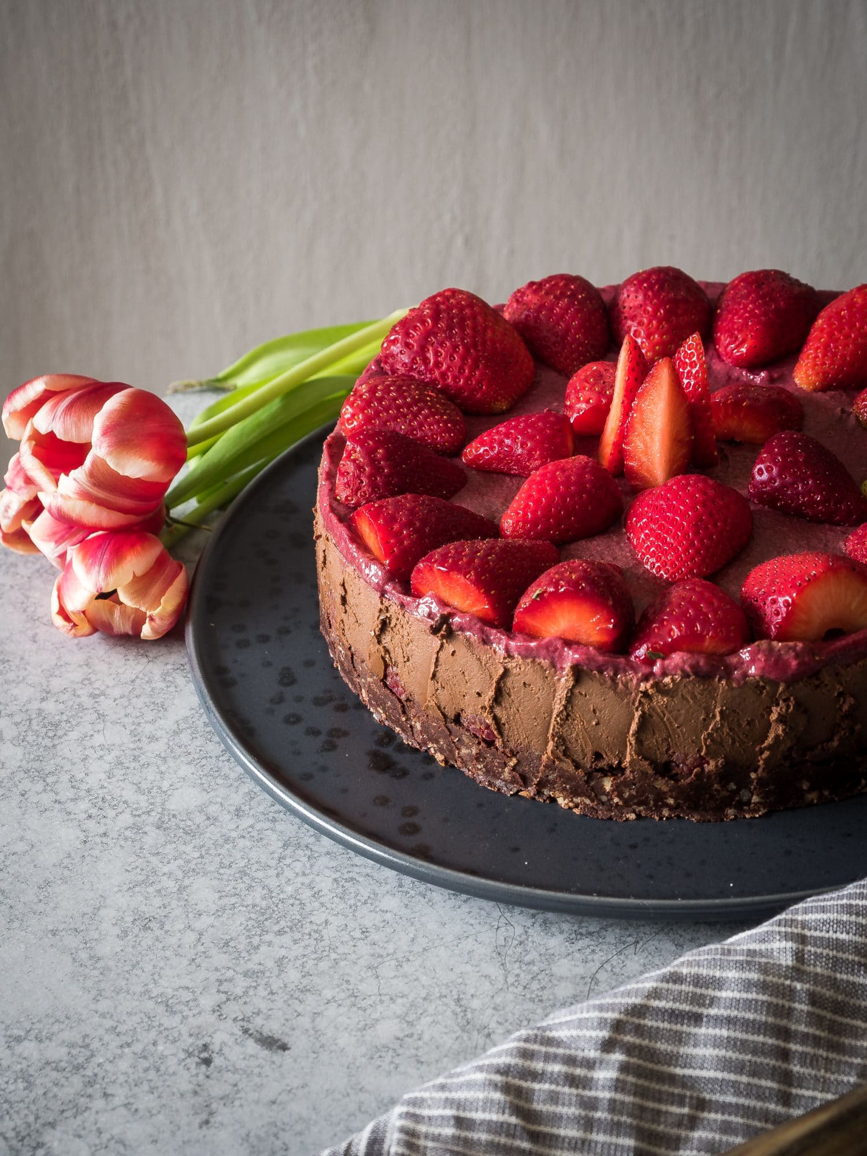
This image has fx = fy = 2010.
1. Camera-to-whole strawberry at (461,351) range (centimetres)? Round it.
60 cm
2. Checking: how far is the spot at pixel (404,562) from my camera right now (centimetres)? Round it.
54 cm
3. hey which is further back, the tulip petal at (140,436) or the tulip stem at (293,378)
The tulip stem
